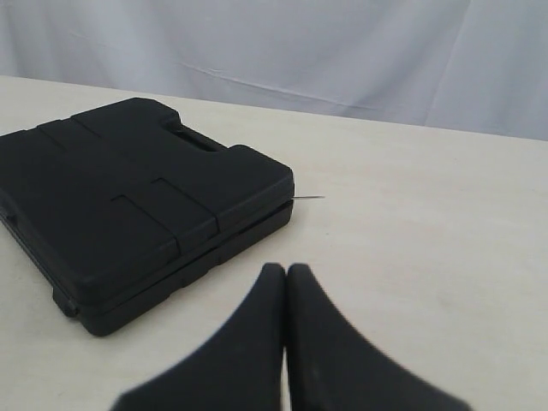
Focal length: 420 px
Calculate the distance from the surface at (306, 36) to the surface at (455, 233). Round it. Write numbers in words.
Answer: Twenty-eight inches
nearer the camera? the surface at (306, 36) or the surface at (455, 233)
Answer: The surface at (455, 233)
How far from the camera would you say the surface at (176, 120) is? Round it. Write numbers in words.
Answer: Twenty inches
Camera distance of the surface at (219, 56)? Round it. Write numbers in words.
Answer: Forty-two inches
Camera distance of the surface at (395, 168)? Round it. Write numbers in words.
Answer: Twenty-one inches
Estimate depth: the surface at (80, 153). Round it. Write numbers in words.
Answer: Sixteen inches
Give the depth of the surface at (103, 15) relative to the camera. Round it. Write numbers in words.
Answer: Forty inches
